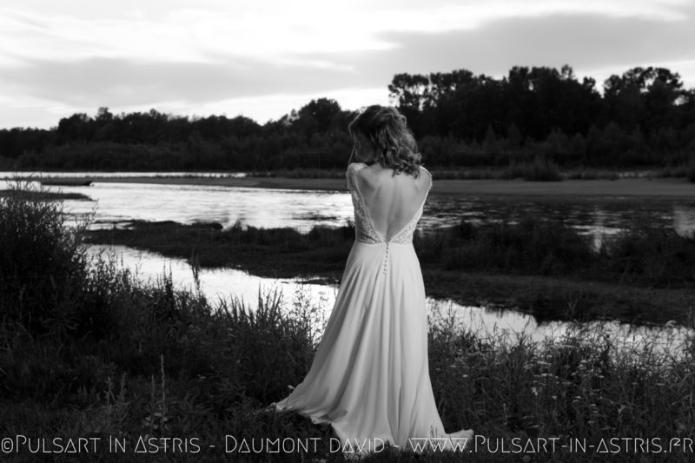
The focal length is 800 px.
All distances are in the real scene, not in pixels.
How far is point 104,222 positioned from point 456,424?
24.8 m

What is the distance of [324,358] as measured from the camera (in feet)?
17.9

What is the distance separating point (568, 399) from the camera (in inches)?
263

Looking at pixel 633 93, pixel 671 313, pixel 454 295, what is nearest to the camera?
pixel 671 313

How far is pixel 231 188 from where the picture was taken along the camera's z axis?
208 ft

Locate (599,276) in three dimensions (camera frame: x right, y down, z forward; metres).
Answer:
(4.77, 0.86, 15.13)

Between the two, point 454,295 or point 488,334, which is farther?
point 454,295

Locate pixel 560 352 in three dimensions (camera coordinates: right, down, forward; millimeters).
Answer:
(2005, 1135, 7504)

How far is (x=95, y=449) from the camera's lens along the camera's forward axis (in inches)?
199

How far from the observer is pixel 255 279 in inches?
629

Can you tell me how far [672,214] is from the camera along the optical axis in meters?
28.2

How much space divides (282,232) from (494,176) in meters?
35.1

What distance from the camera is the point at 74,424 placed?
5574 mm

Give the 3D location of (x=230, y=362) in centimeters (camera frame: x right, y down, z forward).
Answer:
(-102, 114, 696)

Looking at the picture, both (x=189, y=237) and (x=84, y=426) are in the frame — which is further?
(x=189, y=237)

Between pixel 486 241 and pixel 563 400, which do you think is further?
pixel 486 241

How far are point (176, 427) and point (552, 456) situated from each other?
2524 mm

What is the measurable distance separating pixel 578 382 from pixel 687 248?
9.69 m

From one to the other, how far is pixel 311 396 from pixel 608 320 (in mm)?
7039

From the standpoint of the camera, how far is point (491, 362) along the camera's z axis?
7137 millimetres

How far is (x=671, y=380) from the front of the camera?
262 inches

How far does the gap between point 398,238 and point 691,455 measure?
7.79 feet

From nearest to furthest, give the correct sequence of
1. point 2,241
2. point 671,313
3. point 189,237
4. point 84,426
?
point 84,426 < point 2,241 < point 671,313 < point 189,237
